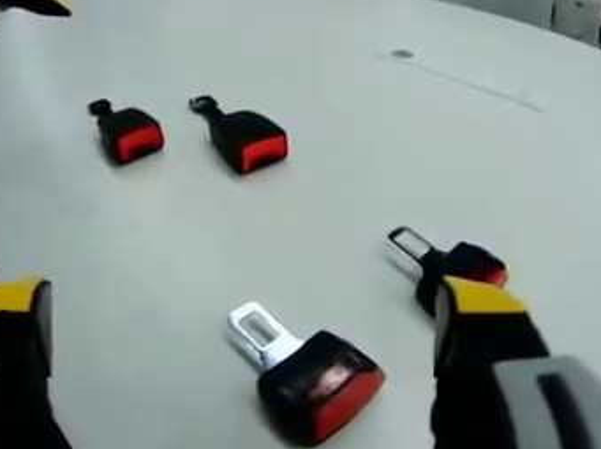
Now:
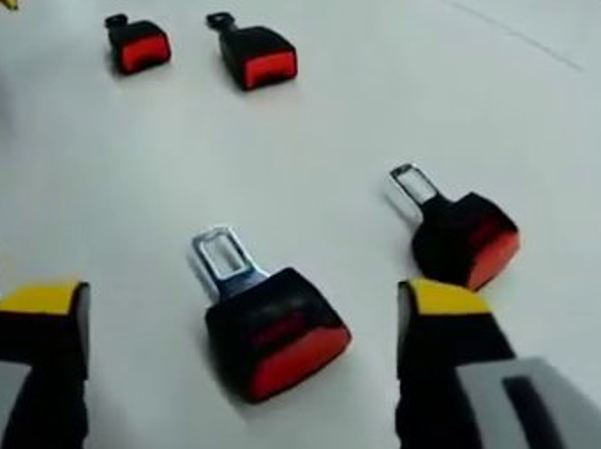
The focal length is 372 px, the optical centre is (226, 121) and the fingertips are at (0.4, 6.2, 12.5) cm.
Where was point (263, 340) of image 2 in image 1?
[313, 392]
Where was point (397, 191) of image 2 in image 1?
[396, 251]
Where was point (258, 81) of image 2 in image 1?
[253, 165]
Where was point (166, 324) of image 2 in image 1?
[216, 396]
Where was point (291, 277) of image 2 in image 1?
[325, 337]
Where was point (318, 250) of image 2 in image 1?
[336, 312]
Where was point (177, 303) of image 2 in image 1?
[222, 377]
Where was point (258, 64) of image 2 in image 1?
[253, 149]
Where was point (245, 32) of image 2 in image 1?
[233, 117]
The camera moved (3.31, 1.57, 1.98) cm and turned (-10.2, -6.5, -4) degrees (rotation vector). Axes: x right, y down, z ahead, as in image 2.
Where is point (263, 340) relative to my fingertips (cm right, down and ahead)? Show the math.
In image 1: (313, 392)
Lens distortion: too large to triangulate
Depth by eye: about 12.3 cm
Right of the camera: about 1.4 cm
Down from the camera: about 8.3 cm
Offset = (right, down, depth) - fingertips = (1.4, 8.3, 12.3) - (0.4, 6.2, 12.5) = (1.0, 2.1, -0.2) cm
Between the fingers? no
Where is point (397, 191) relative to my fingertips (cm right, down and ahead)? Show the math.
In image 1: (396, 251)
Lens distortion: too large to triangulate
Depth by eye: about 20.7 cm
Right of the camera: about 10.4 cm
Down from the camera: about 4.3 cm
Offset = (right, down, depth) - fingertips = (10.4, 4.3, 20.7) - (0.4, 6.2, 12.5) = (10.0, -1.9, 8.2) cm
Between the fingers? no
